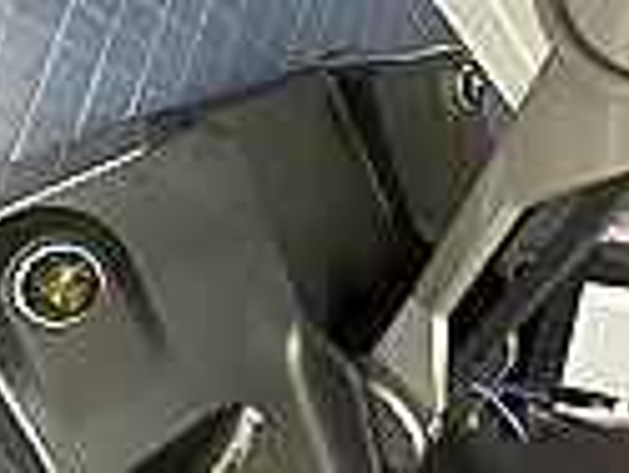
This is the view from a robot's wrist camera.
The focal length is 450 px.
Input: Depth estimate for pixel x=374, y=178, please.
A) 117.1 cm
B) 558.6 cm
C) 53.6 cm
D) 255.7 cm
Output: C
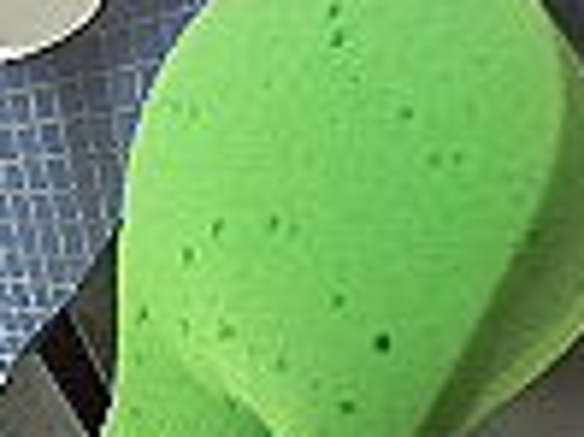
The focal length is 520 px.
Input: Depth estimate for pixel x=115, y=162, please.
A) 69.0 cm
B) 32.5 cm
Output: A
